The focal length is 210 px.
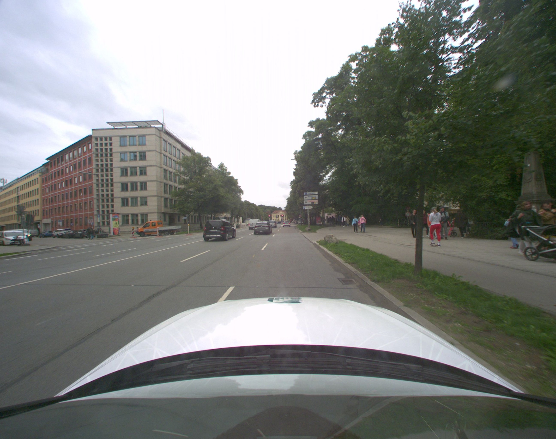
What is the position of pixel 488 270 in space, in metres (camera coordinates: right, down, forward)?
(4.91, 1.23, 4.95)

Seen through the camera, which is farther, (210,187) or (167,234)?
(210,187)

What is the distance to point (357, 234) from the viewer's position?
1892 centimetres

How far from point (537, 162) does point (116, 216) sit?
47.0 metres

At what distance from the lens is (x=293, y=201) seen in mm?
43863

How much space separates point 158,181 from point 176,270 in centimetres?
4265

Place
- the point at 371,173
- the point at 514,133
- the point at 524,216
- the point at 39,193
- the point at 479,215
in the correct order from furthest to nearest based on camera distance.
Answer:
the point at 39,193 > the point at 479,215 > the point at 524,216 > the point at 371,173 > the point at 514,133

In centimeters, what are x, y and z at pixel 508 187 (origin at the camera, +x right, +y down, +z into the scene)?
(1153, -153, 1057)

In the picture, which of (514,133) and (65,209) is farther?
(65,209)

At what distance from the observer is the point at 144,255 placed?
32.2 feet

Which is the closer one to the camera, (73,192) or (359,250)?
(359,250)

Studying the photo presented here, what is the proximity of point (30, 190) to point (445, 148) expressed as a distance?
329 ft

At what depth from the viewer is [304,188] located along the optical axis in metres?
35.2

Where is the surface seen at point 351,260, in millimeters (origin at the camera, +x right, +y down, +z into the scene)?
(2261, 1362, 6810)

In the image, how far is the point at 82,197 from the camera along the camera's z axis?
44.6 metres

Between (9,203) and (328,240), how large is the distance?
414 ft

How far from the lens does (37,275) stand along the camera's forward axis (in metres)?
6.13

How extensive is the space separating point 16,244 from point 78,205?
95.2 ft

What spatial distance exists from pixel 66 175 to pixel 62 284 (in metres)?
64.6

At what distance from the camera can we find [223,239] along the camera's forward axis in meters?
15.4

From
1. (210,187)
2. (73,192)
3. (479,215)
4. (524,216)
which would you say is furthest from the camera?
(73,192)

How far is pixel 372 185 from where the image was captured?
496 centimetres

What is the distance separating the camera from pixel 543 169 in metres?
9.50
